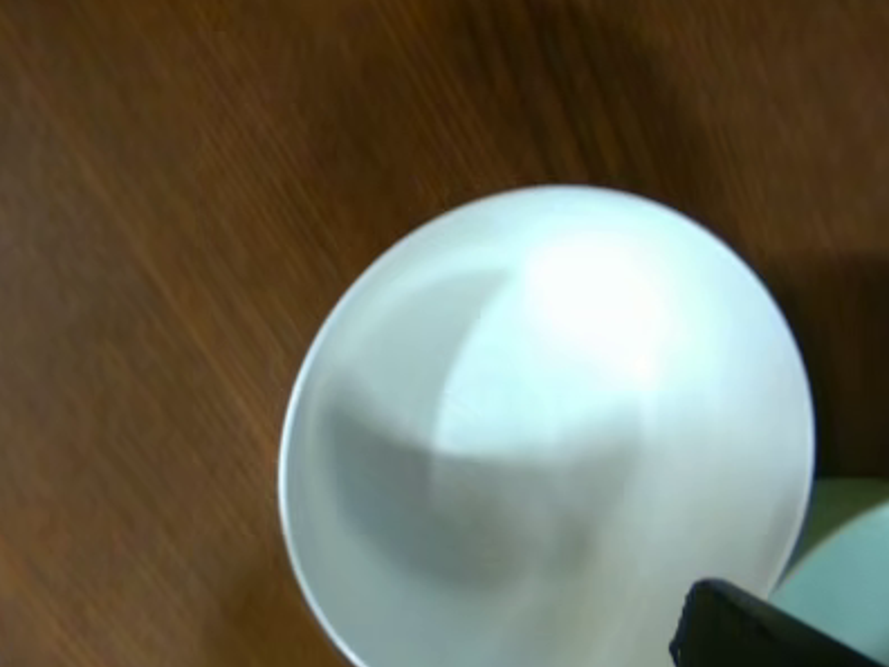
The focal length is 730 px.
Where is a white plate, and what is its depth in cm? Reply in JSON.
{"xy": [548, 450], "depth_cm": 19.8}
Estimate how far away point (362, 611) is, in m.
0.165
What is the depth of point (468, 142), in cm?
19.4
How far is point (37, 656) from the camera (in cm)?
19.6
